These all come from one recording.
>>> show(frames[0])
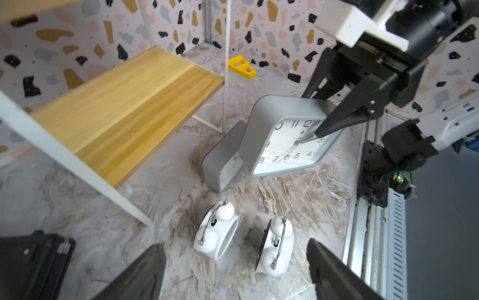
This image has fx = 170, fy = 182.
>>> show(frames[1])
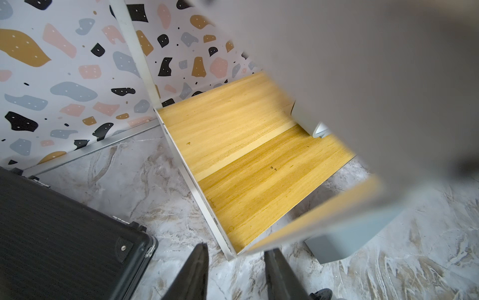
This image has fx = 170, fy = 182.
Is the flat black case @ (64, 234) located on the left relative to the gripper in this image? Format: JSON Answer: {"estimate": true}
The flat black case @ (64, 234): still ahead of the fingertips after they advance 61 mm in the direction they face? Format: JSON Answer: {"estimate": true}
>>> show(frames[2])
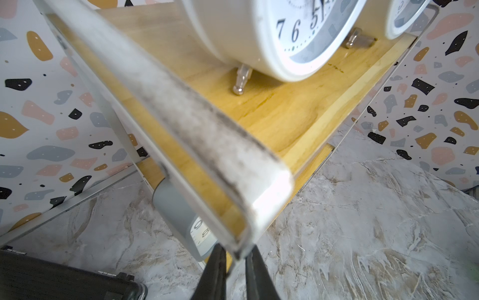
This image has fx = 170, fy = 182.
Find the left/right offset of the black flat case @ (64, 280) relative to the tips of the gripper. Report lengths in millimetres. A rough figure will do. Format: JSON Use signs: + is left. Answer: {"left_mm": 251}
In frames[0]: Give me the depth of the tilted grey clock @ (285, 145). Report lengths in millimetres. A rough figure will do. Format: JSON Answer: {"estimate_mm": 237}
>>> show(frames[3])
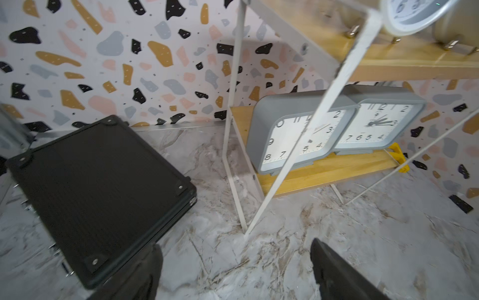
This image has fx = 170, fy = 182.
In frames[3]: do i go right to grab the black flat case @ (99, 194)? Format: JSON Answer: {"estimate": false}
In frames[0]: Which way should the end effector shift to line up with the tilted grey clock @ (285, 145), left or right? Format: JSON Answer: {"estimate": "right"}
